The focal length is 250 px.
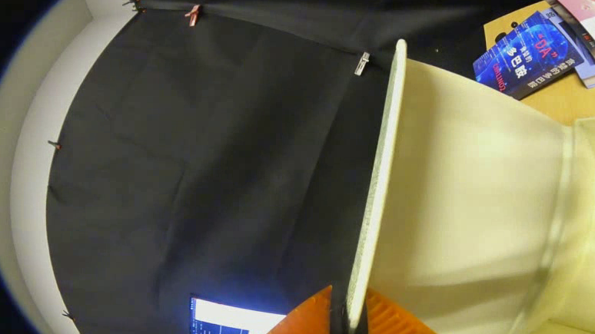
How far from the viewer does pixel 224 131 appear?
0.73m

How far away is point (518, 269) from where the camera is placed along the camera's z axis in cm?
13.0

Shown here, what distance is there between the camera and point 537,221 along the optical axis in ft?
0.43

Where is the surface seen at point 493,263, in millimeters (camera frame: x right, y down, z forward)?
(142, 82, 131)

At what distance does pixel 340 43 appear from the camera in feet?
2.47

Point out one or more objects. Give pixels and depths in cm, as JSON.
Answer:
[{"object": "lid", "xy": [467, 206], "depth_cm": 13.5}]

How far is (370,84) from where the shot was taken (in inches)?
30.20

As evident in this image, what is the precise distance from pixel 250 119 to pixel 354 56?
420 millimetres

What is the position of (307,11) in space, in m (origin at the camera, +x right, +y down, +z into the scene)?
(0.000, -0.593, 0.691)

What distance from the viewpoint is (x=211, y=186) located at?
71.8cm

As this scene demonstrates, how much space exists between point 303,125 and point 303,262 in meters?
0.48

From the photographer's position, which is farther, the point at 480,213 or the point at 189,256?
the point at 189,256

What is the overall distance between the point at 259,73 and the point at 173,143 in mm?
362

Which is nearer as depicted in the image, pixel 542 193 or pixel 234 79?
pixel 542 193

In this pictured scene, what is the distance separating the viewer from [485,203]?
5.29 inches

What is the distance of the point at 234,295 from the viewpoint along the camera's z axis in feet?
2.27

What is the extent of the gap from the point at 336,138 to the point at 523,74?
55.2 cm
